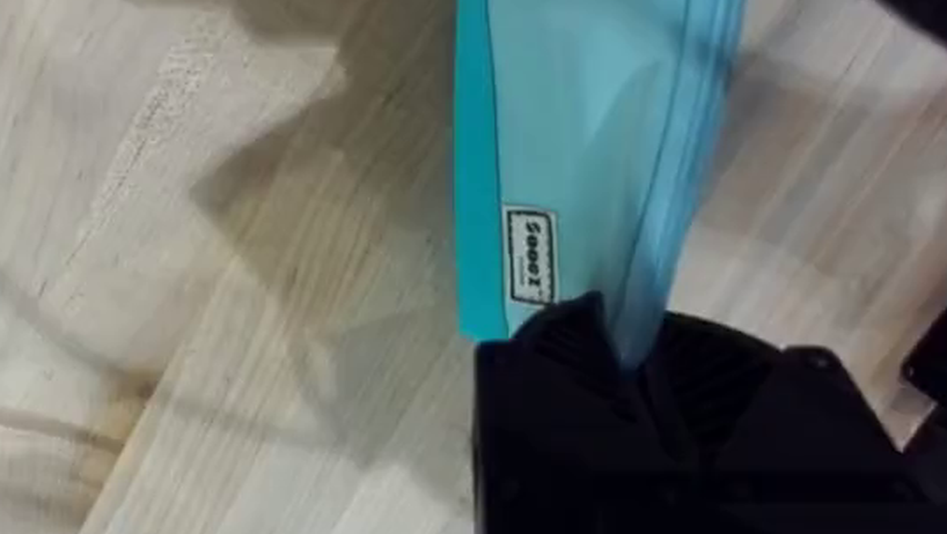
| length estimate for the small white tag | 1 inch |
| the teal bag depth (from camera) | 6 inches |
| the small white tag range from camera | 8 inches |
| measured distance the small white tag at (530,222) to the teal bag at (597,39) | 2 inches |
